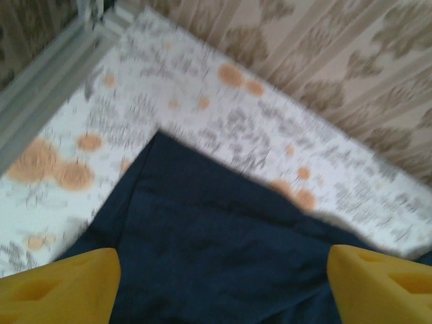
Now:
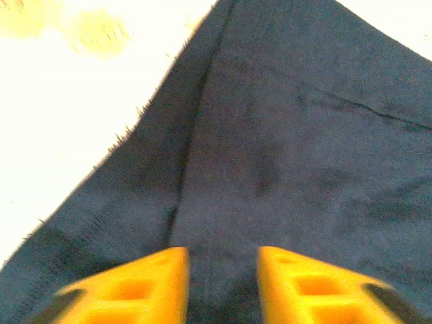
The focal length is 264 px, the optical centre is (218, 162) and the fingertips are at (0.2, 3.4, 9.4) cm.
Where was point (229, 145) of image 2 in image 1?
[144, 229]
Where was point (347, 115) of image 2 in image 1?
[209, 210]
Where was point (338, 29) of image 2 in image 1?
[202, 165]
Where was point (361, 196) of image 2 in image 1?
[220, 253]
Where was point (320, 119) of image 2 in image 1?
[195, 213]
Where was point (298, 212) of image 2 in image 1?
[182, 263]
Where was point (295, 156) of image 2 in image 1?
[182, 233]
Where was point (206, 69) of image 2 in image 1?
[131, 191]
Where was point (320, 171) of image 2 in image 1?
[195, 240]
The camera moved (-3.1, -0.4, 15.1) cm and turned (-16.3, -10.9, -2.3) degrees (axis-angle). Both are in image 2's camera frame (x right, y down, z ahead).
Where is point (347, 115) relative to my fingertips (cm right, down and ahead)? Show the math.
In image 1: (209, 210)
Lens distortion: small
Corrected for the turn = (209, 210) rotated by (16.3, 10.9, 2.3) degrees = (259, 135)
Parallax in x = 259 - 347 = -88 px
Pixels from centre = 259 - 218 = 41 px
Depth = (focal length × move right - pixels from centre × move ahead) / parallax = (264 × (-3.1) - 41 × 15.1) / (-88) = (-818.4 - 619.1) / (-88) = -1437.5 / (-88) = 16.3 cm
Right of the camera = (x - centre x) × depth / focal length = (347 - 218) × 16.3 / 264 = 8.0 cm
Down from the camera = (y - centre y) × depth / focal length = (115 - 162) × 16.3 / 264 = -2.9 cm
Offset = (right, down, depth) - fingertips = (8.0, -2.9, 16.3) - (0.2, 3.4, 9.4) = (7.8, -6.3, 6.9) cm
Between the fingers? no
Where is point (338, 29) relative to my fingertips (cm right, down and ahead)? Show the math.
In image 1: (202, 165)
Lens distortion: small
Corrected for the turn = (202, 165) rotated by (16.3, 10.9, 2.3) degrees = (255, 88)
Parallax in x = 255 - 338 = -83 px
Pixels from centre = 255 - 218 = 37 px
Depth = (focal length × move right - pixels from centre × move ahead) / parallax = (264 × (-3.1) - 37 × 15.1) / (-83) = (-818.4 - 558.7) / (-83) = -1377.1 / (-83) = 16.6 cm
Right of the camera ≈ 7.7 cm
Down from the camera ≈ -8.5 cm
Offset = (right, down, depth) - fingertips = (7.7, -8.5, 16.6) - (0.2, 3.4, 9.4) = (7.5, -11.9, 7.2) cm
Between the fingers? no
